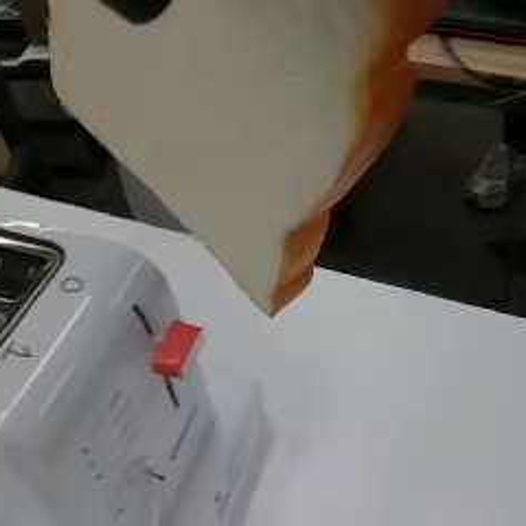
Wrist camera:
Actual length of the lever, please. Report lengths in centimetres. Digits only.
3.6
